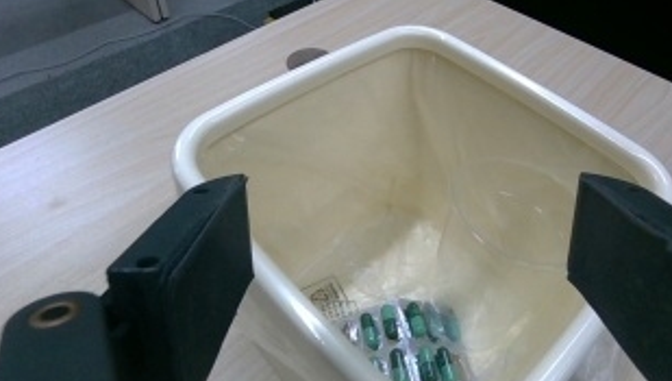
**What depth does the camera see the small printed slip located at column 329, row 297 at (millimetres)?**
Around 304 millimetres.

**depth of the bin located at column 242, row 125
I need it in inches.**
Around 8.0 inches.

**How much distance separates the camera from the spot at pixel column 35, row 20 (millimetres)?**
Around 1711 millimetres.

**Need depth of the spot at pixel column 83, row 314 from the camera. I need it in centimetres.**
Around 6.6 centimetres.

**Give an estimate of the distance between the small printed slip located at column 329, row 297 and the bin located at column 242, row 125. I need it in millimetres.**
Around 143 millimetres.

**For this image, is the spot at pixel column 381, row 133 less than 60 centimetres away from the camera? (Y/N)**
Y.

